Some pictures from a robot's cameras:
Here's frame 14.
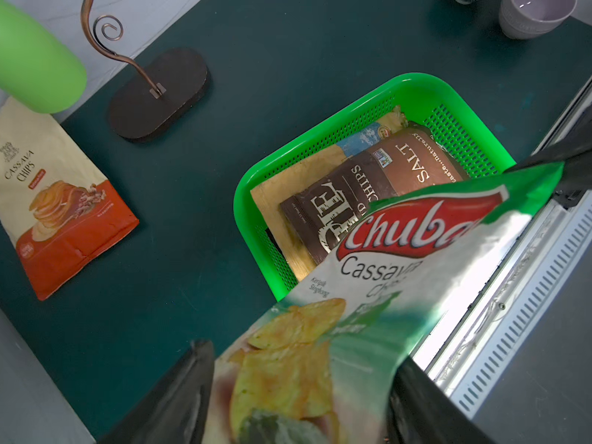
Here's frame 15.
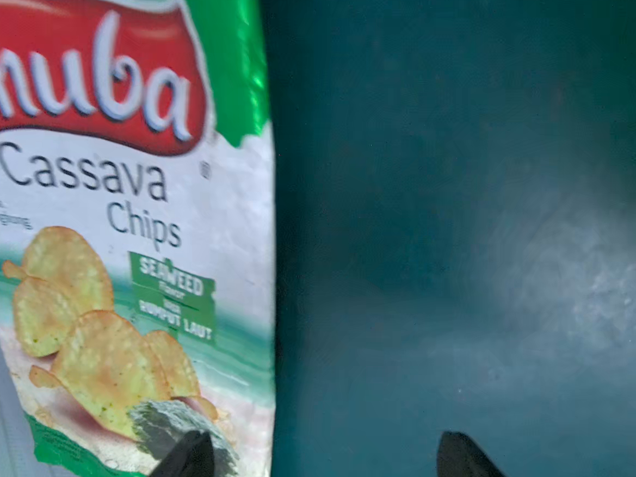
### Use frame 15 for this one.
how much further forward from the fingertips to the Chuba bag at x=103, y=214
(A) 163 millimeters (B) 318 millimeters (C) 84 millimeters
(C) 84 millimeters

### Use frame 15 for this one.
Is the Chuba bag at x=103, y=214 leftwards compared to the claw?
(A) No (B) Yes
(B) Yes

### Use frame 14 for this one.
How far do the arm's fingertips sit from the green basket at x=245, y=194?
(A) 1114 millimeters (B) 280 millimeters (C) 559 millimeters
(B) 280 millimeters

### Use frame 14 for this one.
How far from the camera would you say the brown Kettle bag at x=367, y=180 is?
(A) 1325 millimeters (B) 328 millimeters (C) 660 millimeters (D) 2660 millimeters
(B) 328 millimeters

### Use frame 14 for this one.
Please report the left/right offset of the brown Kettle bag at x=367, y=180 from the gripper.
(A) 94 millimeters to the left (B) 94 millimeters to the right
(B) 94 millimeters to the right

